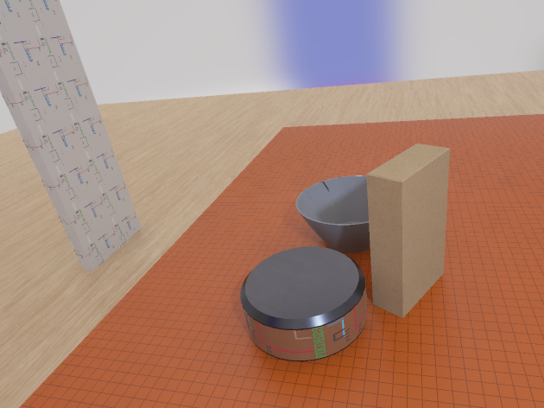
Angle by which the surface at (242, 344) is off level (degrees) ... 0
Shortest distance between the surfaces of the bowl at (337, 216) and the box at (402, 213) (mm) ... 19
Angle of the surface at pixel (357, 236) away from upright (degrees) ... 29
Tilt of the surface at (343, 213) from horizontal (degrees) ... 59
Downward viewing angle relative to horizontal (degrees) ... 26
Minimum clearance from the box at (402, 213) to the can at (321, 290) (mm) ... 6
